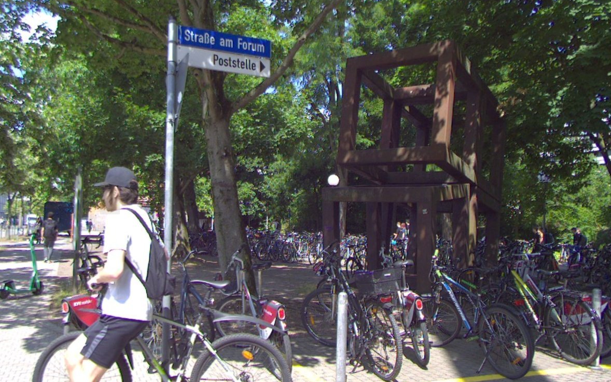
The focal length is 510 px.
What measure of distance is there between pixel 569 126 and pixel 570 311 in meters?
3.58

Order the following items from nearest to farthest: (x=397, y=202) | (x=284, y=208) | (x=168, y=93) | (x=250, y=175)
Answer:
(x=168, y=93) < (x=397, y=202) < (x=284, y=208) < (x=250, y=175)

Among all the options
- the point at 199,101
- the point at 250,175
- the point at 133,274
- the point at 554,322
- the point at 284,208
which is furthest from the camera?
the point at 250,175

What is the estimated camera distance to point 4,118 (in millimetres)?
15537

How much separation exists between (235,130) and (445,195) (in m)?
7.89

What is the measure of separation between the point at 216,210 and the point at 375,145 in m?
5.80

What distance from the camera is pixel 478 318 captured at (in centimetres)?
519

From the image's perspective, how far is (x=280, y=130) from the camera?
15953 mm

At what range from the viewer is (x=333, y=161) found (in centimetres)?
1063

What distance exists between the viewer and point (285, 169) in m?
37.1

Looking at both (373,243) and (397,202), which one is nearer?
(397,202)

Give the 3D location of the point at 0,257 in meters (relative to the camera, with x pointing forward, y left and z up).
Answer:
(18.75, 11.89, -2.47)

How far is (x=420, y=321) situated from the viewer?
8.14m

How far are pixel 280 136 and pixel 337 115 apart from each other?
199 inches

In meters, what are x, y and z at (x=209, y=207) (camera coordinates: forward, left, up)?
(7.67, 1.46, -0.24)

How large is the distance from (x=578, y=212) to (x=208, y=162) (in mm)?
32254

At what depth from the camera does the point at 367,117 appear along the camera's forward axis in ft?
111

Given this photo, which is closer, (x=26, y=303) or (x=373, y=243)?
(x=26, y=303)

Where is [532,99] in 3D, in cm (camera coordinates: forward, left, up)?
(877, -363, 140)

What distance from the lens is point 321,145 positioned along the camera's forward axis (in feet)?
107

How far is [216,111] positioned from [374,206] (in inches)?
217

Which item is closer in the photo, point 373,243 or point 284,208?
point 373,243

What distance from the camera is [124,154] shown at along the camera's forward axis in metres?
16.3
